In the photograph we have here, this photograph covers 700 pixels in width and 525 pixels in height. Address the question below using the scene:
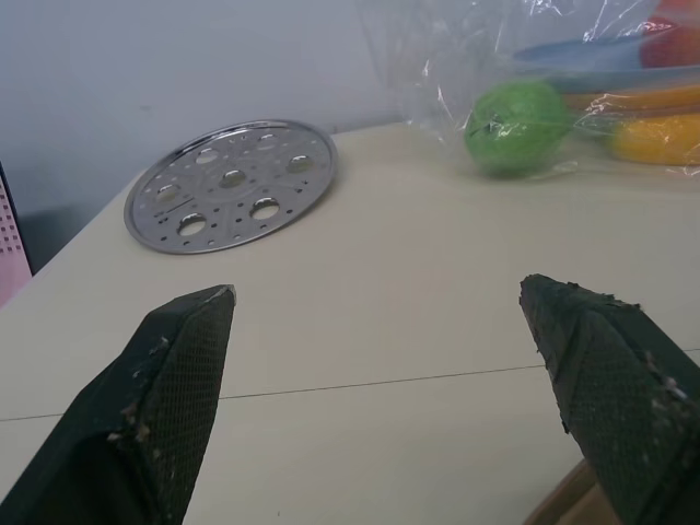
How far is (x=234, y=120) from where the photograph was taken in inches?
20.45

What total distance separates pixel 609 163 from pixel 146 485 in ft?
1.203

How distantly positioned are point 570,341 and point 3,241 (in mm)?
761

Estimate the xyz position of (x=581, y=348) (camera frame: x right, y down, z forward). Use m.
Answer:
(0.042, 0.015, 0.078)

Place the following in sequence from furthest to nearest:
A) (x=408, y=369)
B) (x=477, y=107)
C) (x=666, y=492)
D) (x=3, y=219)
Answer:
(x=3, y=219) → (x=477, y=107) → (x=408, y=369) → (x=666, y=492)

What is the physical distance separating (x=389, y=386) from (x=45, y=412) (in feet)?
0.697

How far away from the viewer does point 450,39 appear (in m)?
0.373

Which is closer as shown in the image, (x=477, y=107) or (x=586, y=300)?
(x=586, y=300)

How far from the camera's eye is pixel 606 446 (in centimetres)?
7.2

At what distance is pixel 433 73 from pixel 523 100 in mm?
100

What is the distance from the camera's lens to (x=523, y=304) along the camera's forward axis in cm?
10.4

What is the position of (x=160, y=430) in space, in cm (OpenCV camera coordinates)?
(-2.8, 2.4, 6.3)

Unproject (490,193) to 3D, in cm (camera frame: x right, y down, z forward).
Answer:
(11.5, -5.9, 35.5)

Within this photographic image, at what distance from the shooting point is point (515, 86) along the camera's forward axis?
328mm

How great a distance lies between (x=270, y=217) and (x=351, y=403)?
0.684 feet

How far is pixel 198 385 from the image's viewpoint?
7.7cm

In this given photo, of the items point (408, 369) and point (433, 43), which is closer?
point (408, 369)

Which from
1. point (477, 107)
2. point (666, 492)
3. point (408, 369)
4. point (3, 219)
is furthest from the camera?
point (3, 219)

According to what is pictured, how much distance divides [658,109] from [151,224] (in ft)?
1.402

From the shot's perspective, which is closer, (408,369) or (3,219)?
(408,369)

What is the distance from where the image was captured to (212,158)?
1.606 feet

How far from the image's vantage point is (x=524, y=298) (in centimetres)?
10.2

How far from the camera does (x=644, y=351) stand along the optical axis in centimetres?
6.4
